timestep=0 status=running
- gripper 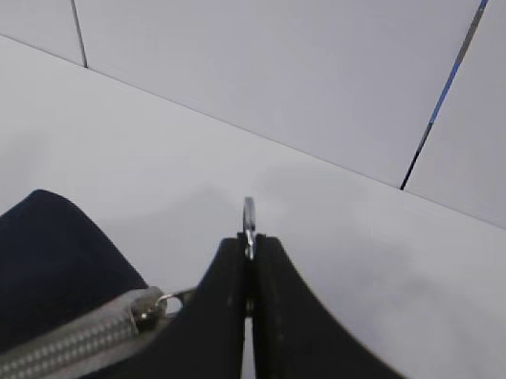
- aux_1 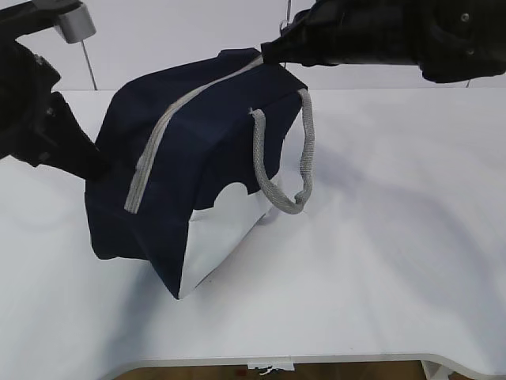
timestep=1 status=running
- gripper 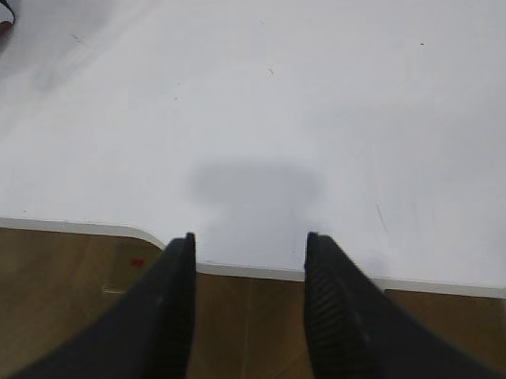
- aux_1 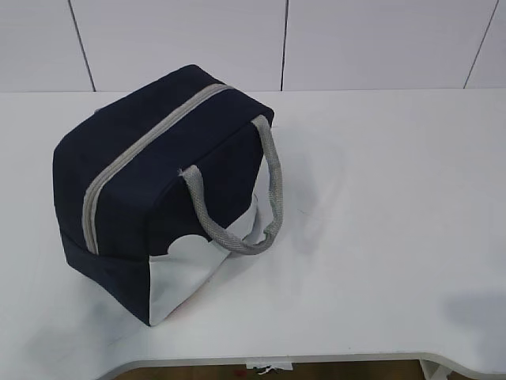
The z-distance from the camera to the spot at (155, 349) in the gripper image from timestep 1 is 7.6 cm.
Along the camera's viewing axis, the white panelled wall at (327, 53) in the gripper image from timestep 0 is 41.0 cm out.
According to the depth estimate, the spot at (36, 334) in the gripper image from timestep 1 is 117.1 cm from the camera.
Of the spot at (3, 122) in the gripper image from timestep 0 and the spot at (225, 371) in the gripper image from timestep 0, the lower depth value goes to the spot at (225, 371) in the gripper image from timestep 0.
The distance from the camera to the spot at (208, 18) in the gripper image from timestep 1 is 48.1 cm.
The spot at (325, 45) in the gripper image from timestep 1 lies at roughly 45.9 cm from the camera.
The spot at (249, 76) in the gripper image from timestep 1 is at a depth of 43.5 cm.
